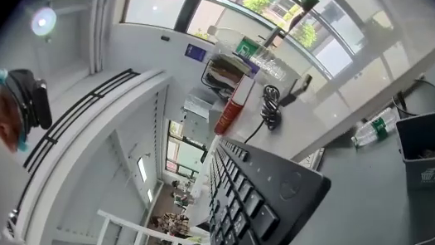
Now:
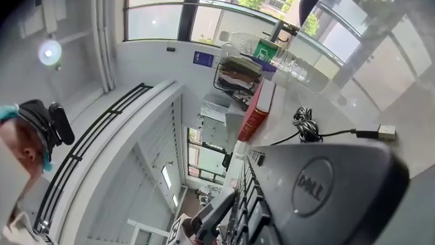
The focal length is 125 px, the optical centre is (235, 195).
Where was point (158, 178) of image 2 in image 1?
[133, 170]
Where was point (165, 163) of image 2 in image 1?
[142, 154]
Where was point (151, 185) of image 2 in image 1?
[125, 177]
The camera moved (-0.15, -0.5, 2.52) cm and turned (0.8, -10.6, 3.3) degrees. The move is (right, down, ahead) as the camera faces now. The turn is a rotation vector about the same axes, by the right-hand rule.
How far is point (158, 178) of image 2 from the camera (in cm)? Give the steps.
In image 1: (133, 170)
Lens distortion: too large to triangulate
Depth by eye: about 342.1 cm
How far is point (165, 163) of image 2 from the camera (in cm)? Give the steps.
In image 1: (142, 154)
Lens distortion: too large to triangulate
Depth by eye: about 344.0 cm
